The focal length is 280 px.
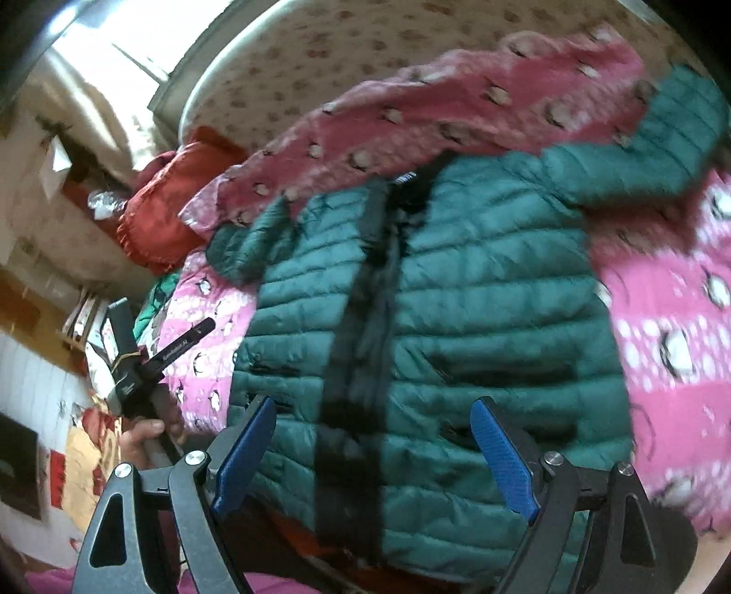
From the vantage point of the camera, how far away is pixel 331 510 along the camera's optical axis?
23.8 cm

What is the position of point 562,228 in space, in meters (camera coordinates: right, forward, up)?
(0.187, 0.214, 0.091)

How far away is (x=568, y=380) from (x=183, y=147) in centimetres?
95.7

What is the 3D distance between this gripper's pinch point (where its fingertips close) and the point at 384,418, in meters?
0.130

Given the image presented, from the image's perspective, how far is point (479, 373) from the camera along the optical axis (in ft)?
0.728

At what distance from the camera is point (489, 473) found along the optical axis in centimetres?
18.2

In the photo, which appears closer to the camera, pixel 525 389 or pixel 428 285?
pixel 525 389

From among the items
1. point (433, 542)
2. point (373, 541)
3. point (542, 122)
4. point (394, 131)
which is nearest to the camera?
point (433, 542)

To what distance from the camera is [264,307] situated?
0.422 metres

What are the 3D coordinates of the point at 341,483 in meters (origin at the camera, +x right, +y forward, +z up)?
(-0.027, 0.244, -0.156)

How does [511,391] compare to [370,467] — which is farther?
[370,467]

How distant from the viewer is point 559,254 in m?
0.211

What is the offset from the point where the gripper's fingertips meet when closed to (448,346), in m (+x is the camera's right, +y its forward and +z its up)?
(0.070, 0.115, 0.016)

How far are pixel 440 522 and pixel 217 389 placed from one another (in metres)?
0.432

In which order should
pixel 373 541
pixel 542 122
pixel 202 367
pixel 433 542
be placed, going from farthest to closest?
pixel 202 367, pixel 542 122, pixel 373 541, pixel 433 542

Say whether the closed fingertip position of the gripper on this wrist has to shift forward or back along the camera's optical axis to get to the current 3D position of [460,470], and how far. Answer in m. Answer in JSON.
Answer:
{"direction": "forward", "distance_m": 0.067}

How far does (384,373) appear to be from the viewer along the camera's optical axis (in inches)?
10.39

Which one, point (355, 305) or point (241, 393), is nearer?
point (355, 305)

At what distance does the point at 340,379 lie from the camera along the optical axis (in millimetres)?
282

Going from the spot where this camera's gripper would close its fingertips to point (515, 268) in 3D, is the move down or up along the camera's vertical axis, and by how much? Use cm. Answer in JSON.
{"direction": "up", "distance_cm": 8.7}

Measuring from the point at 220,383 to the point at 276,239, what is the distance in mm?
277

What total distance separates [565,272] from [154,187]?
907 millimetres

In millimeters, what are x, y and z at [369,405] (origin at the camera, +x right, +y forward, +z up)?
(1, 259, -78)

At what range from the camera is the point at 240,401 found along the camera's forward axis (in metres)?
0.371

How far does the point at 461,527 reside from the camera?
0.179 metres

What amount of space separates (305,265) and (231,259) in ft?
0.967

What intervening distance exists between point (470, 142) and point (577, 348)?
378 mm
